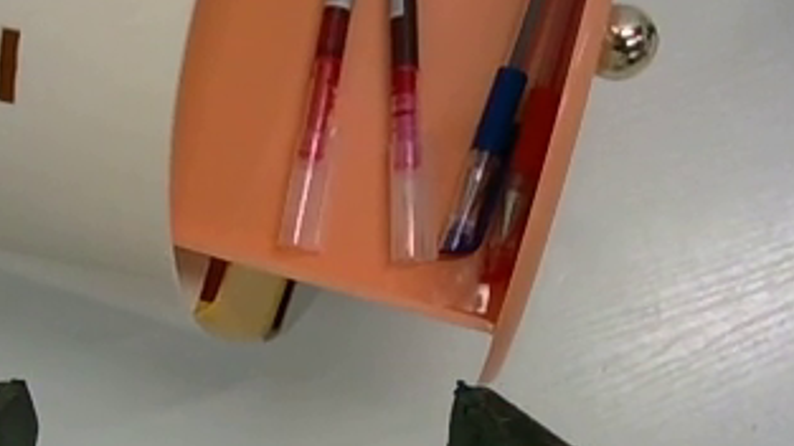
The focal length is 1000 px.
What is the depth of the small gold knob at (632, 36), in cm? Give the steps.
Actual size: about 2.1 cm
Edge pixels: (622, 76), (640, 7)
Apparent size = sqrt((640 - 622)^2 + (76 - 7)^2) = 71 px
Depth = focal length * actual size / apparent size = 1000 * 2.1 / 71 = 29.6 cm
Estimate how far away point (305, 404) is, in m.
0.506
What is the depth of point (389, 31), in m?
0.337
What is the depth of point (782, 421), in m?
0.459
